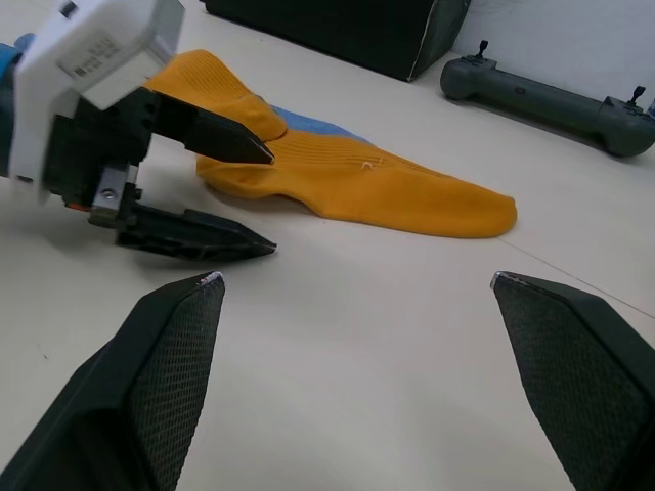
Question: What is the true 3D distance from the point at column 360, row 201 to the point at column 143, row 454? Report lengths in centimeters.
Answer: 20.8 centimeters

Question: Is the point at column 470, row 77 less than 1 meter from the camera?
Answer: yes

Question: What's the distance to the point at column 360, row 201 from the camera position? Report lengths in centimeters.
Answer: 25.3 centimeters

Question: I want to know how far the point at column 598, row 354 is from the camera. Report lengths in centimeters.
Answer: 6.4 centimeters

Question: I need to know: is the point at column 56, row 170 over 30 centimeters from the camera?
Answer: no

